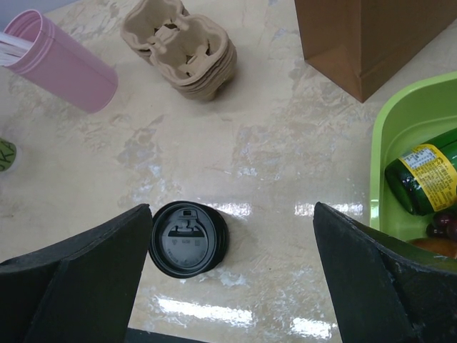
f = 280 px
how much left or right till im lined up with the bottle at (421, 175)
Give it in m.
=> Right 0.177 meters
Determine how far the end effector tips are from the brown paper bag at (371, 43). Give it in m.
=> 0.245 meters
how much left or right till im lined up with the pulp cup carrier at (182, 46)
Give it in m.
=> Left 0.078 meters
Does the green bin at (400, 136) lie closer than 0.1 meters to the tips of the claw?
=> No
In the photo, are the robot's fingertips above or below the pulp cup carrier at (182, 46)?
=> Below
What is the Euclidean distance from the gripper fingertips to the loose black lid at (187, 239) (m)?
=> 0.217 meters
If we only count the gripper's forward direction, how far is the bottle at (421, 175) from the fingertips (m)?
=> 0.086 meters
